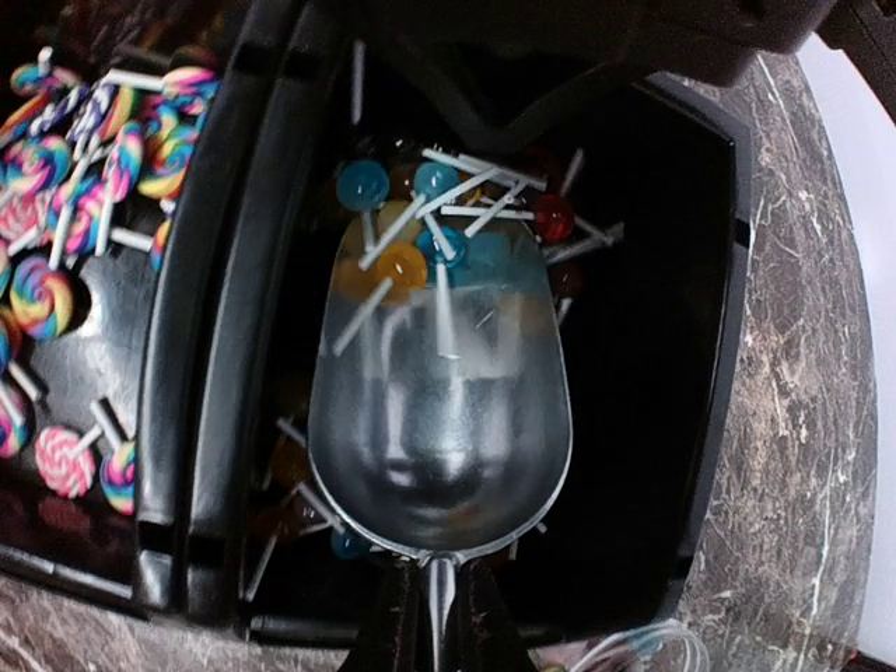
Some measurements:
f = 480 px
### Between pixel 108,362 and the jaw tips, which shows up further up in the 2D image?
pixel 108,362

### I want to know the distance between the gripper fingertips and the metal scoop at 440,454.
28 mm

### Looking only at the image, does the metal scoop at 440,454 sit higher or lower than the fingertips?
higher

